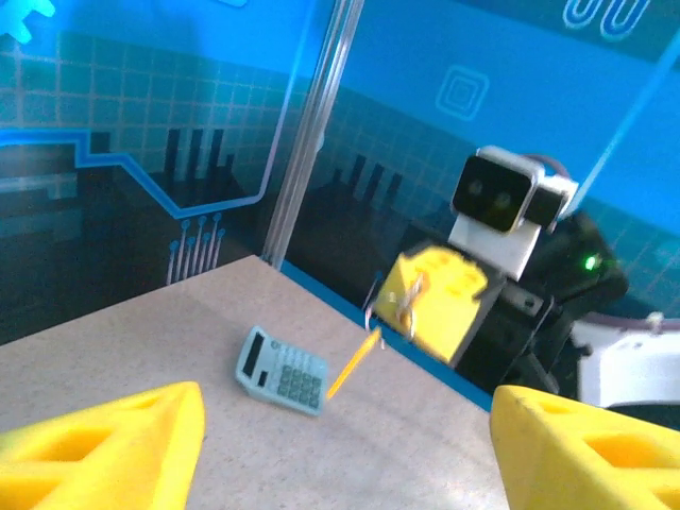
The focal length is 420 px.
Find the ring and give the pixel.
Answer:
[413, 322]

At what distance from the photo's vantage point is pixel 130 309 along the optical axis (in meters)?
0.677

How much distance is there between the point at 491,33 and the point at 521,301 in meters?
0.563

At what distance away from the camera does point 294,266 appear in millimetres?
992

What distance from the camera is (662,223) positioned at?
598mm

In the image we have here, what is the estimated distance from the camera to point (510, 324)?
0.251 m

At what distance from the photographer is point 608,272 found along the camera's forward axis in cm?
28.5

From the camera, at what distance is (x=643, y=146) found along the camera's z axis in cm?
58.5

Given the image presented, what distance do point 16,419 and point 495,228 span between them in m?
0.558

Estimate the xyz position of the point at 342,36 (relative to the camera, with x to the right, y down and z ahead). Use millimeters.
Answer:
(5, -401, 757)

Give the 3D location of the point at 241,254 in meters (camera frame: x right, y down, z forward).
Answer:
(-0.216, 0.000, 0.912)

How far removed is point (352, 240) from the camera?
35.05 inches

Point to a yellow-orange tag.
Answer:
(361,354)

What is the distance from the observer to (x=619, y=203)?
61.8cm

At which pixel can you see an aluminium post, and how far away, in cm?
(308, 138), 84.5 cm

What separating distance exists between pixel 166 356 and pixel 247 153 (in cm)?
37.9

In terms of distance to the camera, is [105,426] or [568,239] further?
[568,239]

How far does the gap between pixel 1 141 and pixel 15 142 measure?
0.49 inches

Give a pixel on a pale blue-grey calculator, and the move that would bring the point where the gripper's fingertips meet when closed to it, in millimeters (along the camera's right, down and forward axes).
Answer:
(282,370), offset (-91, 146, 549)

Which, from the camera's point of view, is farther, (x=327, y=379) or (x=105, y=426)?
(x=327, y=379)

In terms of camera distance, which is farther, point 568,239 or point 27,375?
point 27,375
